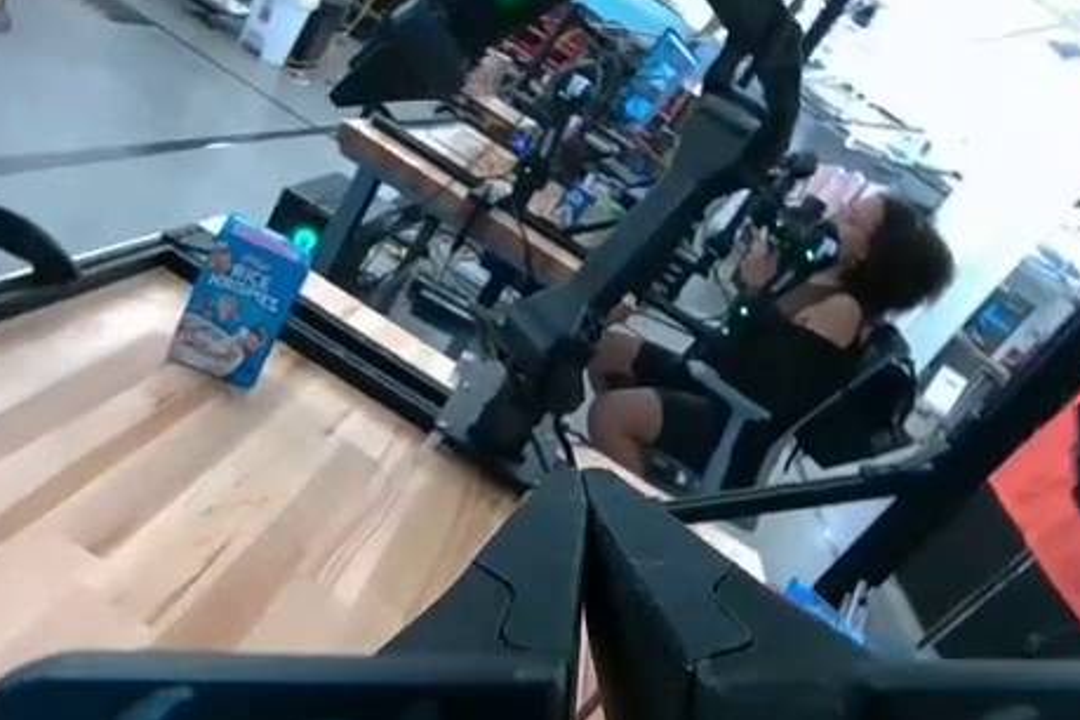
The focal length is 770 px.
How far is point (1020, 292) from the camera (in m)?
4.727
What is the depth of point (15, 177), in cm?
249.2
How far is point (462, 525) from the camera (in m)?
0.652
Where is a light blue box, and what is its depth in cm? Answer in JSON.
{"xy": [255, 274], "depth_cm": 60.8}
